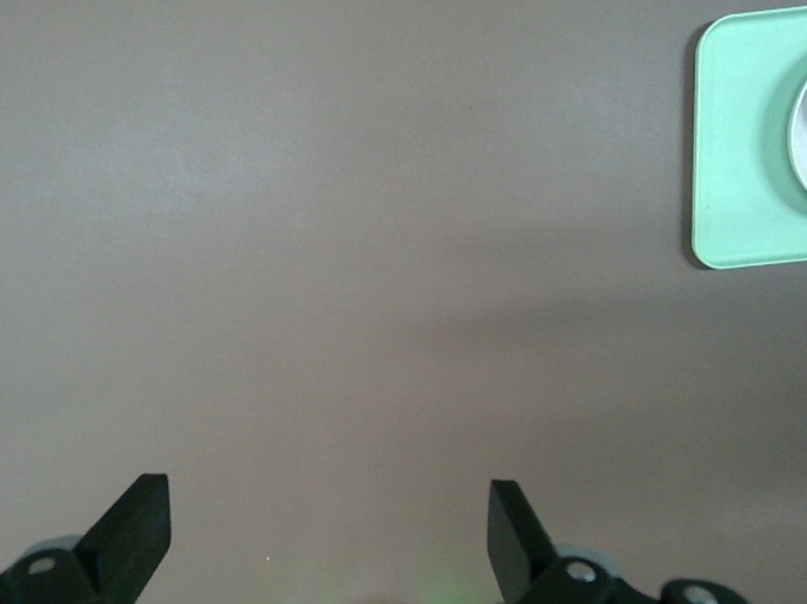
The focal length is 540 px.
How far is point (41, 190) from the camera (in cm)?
59.3
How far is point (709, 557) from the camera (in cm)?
68.9
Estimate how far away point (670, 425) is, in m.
0.65
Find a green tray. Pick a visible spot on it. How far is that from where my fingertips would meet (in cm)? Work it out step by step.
Where the fingertips would meet: at (329, 510), depth ~ 16.4 cm
Green tray: at (748, 197), depth ~ 60.0 cm
Ahead = object depth - fingertip depth = 60.0 - 16.4 = 43.6 cm
Right of the fingertips ~ 44.0 cm
Down from the fingertips ~ -18.2 cm
Straight-line distance = sqrt(ahead**2 + right**2 + down**2) = sqrt(43.6**2 + 44.0**2 + (-18.2)**2) = 64.6 cm
